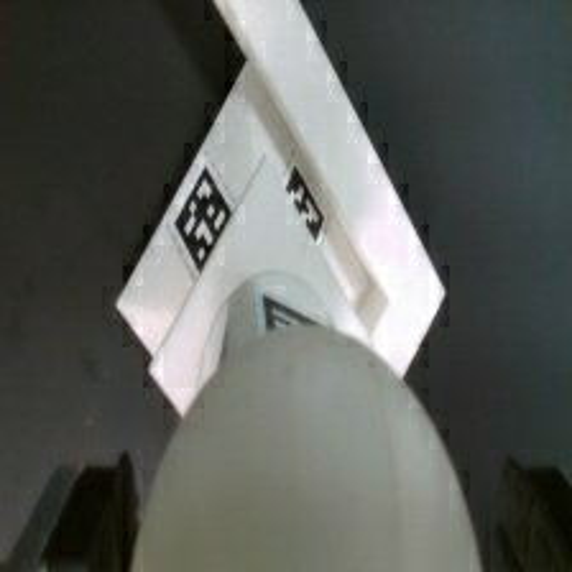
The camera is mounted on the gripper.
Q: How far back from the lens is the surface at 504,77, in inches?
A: 8.4 inches.
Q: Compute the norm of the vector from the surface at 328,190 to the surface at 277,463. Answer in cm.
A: Approximately 12.2 centimeters.
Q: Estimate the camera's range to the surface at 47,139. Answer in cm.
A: About 17.5 centimeters from the camera.
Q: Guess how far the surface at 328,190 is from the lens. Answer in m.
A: It's about 0.176 meters away.
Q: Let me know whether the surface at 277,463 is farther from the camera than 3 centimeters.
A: yes
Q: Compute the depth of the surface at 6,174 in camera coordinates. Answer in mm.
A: Maybe 174 millimeters.
